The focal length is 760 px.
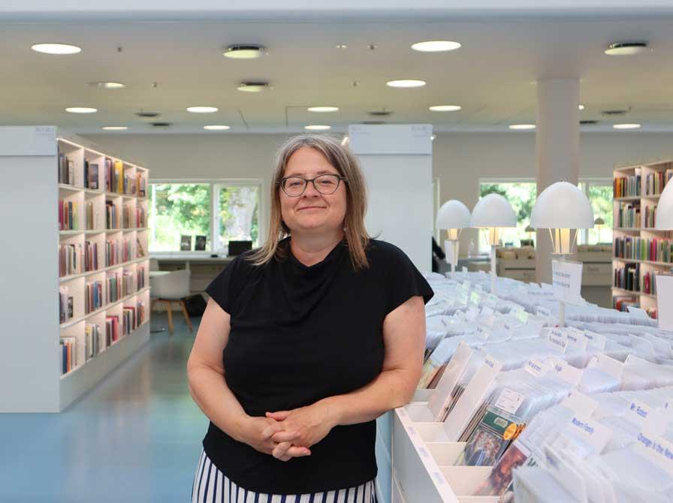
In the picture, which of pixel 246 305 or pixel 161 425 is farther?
pixel 161 425

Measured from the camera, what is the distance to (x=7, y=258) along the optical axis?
653 centimetres

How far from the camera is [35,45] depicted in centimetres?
697

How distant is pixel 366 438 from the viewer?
215 cm

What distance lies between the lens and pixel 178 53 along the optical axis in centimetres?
740

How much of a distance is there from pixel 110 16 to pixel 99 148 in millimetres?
2085

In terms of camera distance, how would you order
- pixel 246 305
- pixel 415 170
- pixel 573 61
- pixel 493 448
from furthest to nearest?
pixel 573 61
pixel 415 170
pixel 246 305
pixel 493 448

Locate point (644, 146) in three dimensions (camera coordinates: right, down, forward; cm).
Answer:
(610, -209, 1497)

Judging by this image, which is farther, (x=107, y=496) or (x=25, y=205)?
(x=25, y=205)

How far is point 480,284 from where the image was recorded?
546cm

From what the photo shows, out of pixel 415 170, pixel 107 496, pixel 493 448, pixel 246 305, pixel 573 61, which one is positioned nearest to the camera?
pixel 493 448

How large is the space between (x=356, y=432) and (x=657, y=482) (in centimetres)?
96

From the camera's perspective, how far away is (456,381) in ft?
7.37

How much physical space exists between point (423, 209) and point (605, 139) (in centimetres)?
1029

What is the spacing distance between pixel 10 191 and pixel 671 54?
256 inches

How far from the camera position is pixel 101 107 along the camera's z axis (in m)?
11.1

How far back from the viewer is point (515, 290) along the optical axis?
510cm

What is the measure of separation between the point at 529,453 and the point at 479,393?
1.42ft

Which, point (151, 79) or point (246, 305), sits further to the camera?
point (151, 79)

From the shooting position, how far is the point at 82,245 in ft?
24.1

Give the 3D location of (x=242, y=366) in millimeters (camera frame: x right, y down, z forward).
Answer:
(-257, 315, 2066)

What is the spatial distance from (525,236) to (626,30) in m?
9.04

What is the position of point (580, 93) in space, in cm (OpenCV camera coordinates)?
(327, -211, 1011)
